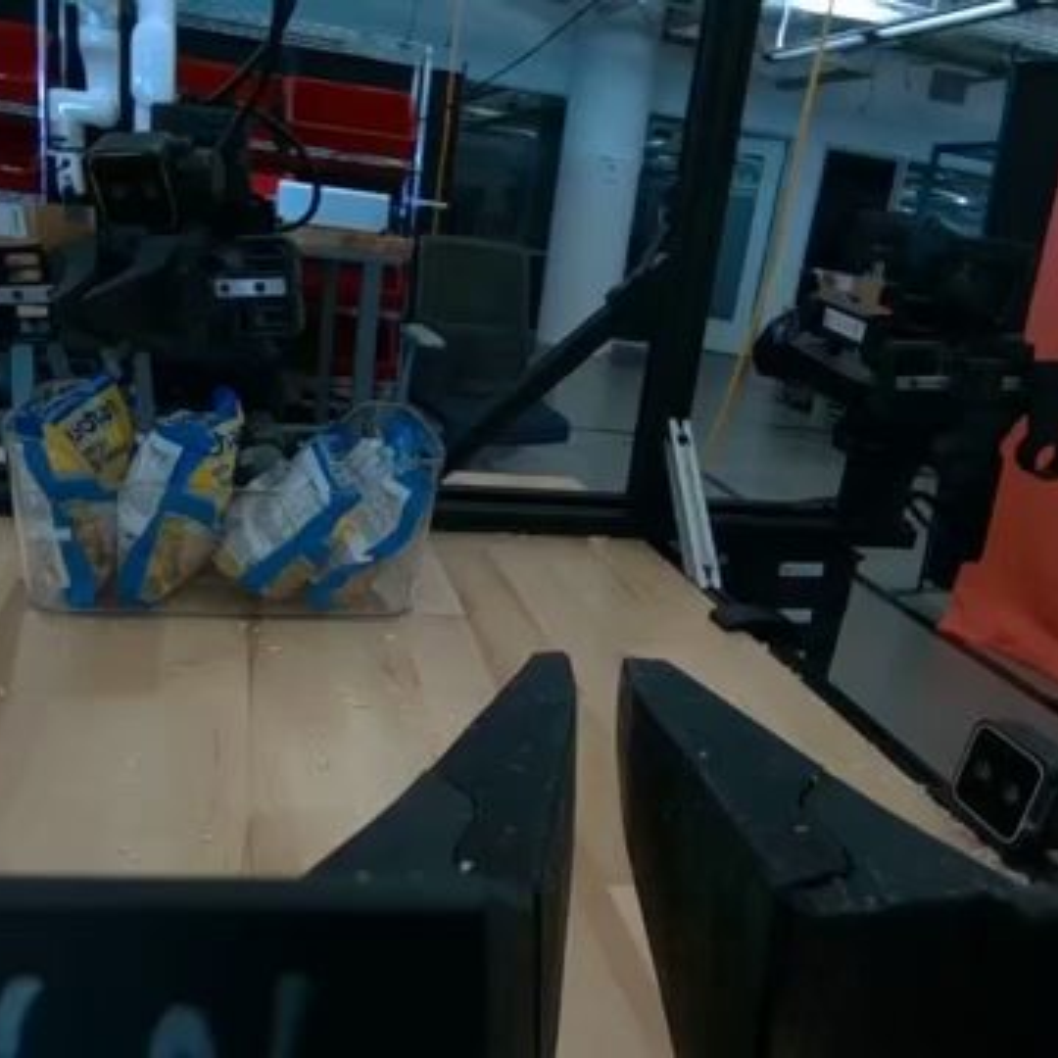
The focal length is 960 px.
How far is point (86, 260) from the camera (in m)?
0.526
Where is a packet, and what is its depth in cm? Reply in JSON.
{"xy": [180, 480], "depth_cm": 53.3}
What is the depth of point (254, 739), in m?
0.458
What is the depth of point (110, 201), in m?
0.548
